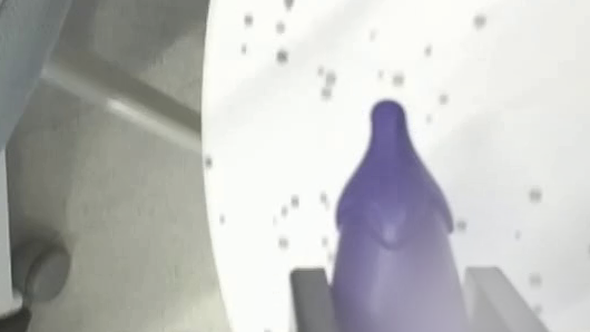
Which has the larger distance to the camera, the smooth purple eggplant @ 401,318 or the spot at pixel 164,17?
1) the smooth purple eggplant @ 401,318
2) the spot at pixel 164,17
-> 2
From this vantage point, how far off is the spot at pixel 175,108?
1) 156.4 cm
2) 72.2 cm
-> 2
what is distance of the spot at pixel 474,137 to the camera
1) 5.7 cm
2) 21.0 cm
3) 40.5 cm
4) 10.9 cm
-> 2
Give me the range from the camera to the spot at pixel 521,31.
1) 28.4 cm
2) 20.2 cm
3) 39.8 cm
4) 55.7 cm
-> 2
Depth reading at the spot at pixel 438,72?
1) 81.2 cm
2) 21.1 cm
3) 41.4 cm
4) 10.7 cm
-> 2
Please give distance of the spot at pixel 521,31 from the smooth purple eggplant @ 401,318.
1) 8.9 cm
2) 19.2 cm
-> 1
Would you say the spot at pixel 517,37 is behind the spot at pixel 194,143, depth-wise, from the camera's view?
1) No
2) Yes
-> 1
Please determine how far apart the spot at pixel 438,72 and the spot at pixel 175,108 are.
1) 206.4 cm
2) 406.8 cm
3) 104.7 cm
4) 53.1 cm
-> 4
